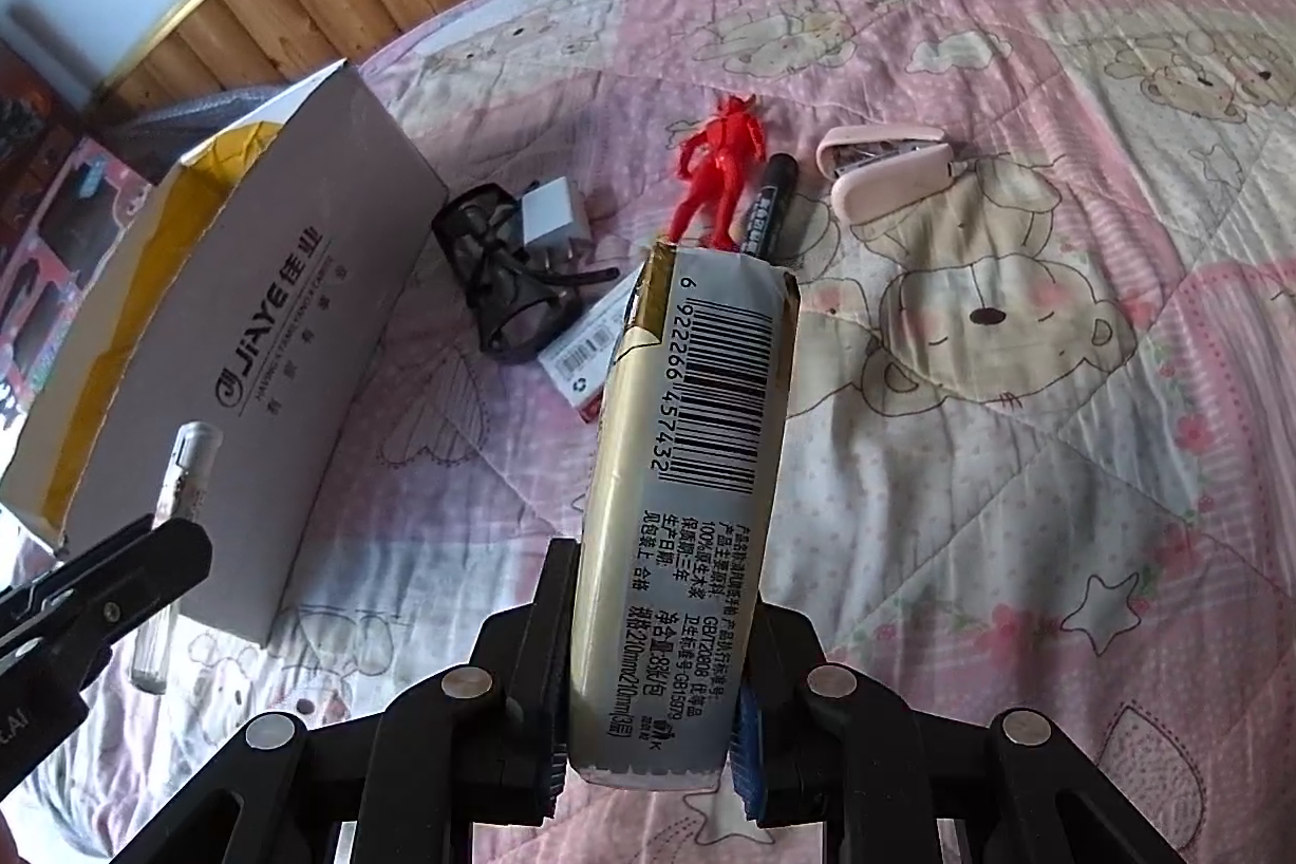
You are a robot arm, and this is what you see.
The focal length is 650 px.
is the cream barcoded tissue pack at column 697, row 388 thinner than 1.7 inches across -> Yes.
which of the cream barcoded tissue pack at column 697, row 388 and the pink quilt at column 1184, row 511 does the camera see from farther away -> The pink quilt.
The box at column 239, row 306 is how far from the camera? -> Approximately 10.4 inches.
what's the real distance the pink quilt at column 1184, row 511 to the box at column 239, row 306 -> Approximately 15.3 inches.
